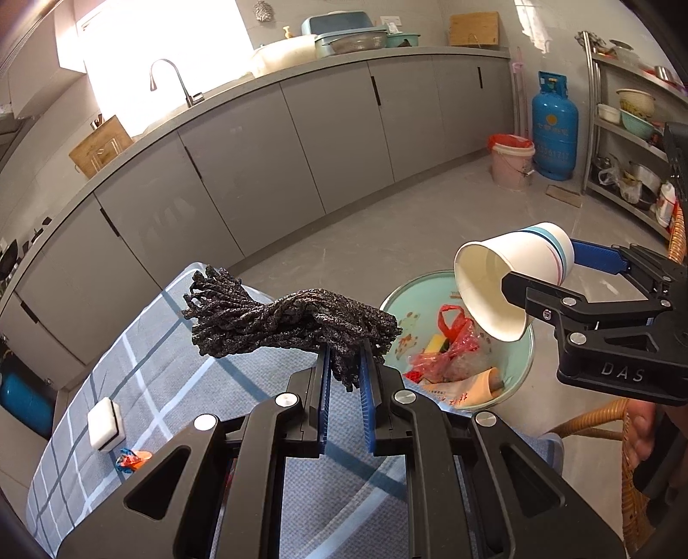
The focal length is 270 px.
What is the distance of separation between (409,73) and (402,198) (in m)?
0.667

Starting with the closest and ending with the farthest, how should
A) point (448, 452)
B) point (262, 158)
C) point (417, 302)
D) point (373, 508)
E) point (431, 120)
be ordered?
point (448, 452), point (373, 508), point (417, 302), point (262, 158), point (431, 120)

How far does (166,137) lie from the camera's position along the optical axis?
709 mm

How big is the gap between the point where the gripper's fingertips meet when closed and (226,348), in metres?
0.061

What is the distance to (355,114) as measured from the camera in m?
0.991

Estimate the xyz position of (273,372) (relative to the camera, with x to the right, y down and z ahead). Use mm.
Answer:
(-61, 81, 225)

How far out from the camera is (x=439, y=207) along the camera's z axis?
1.184 m

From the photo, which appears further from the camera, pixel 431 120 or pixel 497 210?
pixel 431 120

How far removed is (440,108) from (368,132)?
0.483m

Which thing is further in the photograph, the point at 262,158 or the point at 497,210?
the point at 497,210

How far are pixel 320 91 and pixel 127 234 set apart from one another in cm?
97.8

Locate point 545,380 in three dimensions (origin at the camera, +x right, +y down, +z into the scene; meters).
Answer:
(0.560, 0.268, 0.531)

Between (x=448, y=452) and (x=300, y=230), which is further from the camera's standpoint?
(x=300, y=230)

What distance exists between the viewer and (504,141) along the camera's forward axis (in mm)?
1064

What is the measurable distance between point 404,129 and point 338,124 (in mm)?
362

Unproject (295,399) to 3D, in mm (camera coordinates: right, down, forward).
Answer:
(-14, 36, 75)

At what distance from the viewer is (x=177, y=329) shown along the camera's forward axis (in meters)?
0.302

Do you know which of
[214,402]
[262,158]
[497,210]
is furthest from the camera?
[497,210]

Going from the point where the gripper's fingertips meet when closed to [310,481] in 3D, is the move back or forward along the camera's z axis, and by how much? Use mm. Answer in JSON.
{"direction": "forward", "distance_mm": 19}

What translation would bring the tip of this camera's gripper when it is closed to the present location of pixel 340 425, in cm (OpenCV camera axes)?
(0.0, 7.0, 4.6)

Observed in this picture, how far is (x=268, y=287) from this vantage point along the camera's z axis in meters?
1.102

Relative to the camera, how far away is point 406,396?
76 mm

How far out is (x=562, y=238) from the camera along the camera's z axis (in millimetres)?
143

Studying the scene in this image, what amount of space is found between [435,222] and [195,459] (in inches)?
47.62

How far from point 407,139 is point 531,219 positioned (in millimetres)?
720

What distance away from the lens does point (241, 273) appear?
47.46 inches

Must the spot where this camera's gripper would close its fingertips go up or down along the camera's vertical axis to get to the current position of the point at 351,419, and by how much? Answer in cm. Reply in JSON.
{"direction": "down", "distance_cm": 6.6}
